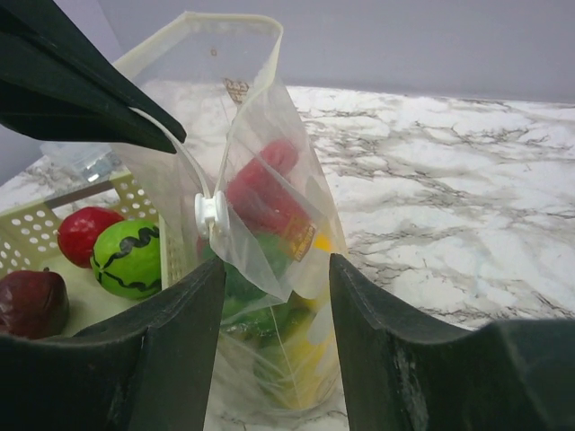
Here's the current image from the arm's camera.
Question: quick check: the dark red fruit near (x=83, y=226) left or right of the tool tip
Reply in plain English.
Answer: In this image, the dark red fruit near (x=83, y=226) sits on the gripper's left.

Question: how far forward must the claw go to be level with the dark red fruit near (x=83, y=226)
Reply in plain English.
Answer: To be level with the dark red fruit near (x=83, y=226), the gripper must still advance 16.0cm.

